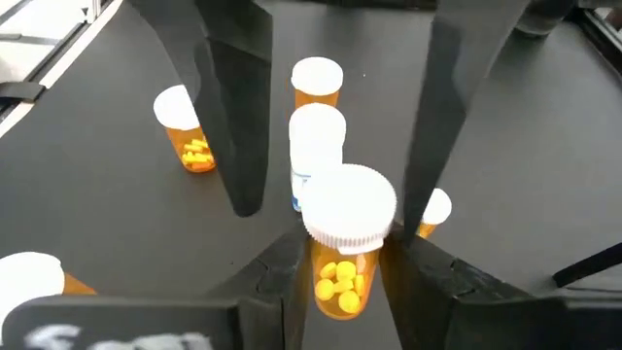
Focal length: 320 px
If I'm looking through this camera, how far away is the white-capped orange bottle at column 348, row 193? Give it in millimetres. Close to 85 mm.
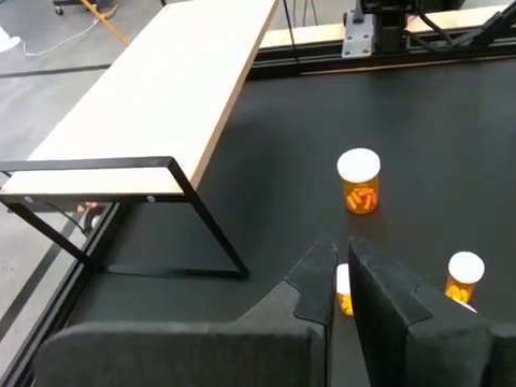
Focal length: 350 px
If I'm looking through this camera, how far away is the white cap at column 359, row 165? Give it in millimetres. Close to 373 mm.
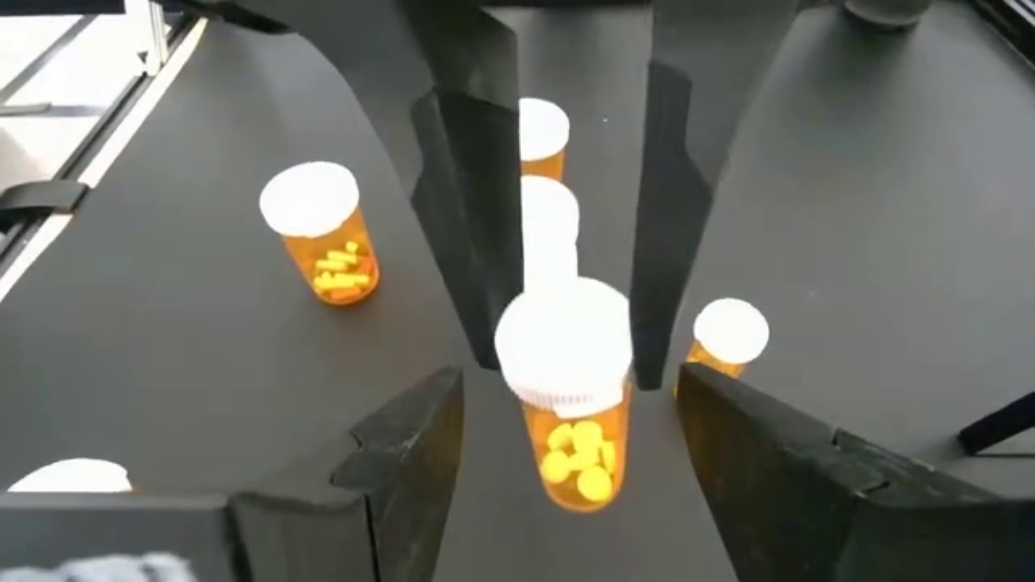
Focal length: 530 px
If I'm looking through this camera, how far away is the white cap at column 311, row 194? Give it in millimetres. Close to 251 mm.
